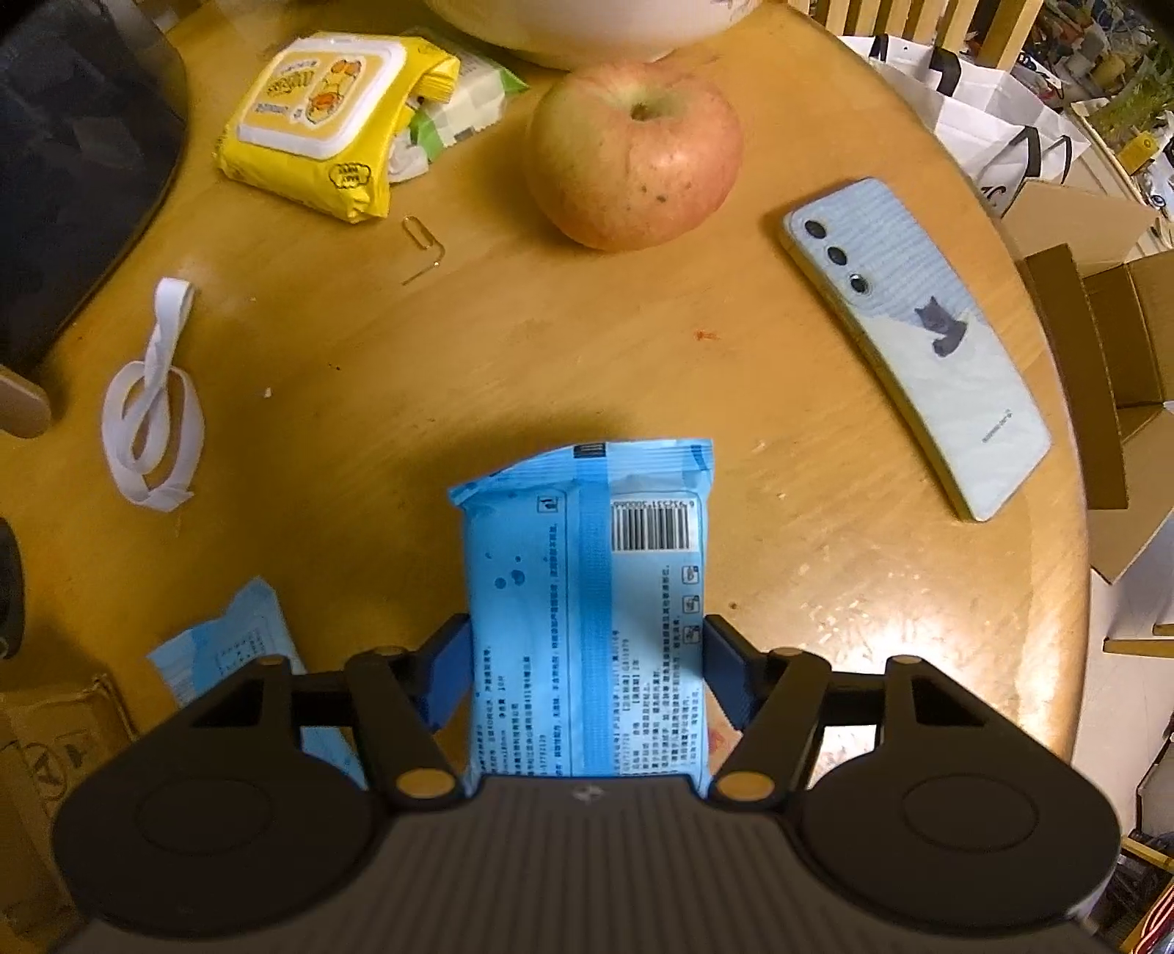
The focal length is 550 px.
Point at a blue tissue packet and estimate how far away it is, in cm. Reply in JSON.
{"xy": [587, 586], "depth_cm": 13.2}
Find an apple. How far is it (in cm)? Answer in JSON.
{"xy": [635, 150], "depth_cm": 13.9}
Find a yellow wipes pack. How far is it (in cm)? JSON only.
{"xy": [321, 109], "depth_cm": 16.3}
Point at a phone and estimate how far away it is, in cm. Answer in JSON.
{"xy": [918, 346], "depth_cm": 18.9}
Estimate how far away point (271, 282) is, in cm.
20.2
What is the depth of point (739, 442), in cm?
19.5
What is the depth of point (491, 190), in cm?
20.6
